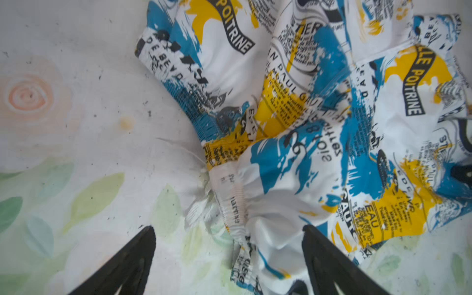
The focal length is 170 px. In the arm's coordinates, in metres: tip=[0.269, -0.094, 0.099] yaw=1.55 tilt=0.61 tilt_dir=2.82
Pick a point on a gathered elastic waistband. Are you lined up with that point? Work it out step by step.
Gathered elastic waistband: at (230, 204)
Where the gripper would land if it went straight down: (212, 202)
Gap right in the picture ≈ 0.012 m
Gap up in the picture ≈ 0.006 m
Picture right, in the arm's axes = (cos(yaw), sin(yaw)) = (cos(1.55), sin(1.55)) = (0.021, 1.000)
Picture up, in the arm's axes = (-sin(yaw), cos(yaw)) = (-1.000, 0.021)
Move = gap right × picture right + gap up × picture up = 0.012 × (0.021, 1.000) + 0.006 × (-1.000, 0.021) = (-0.006, 0.012) m
New position = tip + move = (0.269, -0.094) + (-0.006, 0.012) = (0.263, -0.082) m
Length of the move = √((-0.006)² + 0.012²) = 0.013 m
Lined up (within 0.02 m)? 0.013 < 0.02, so yes
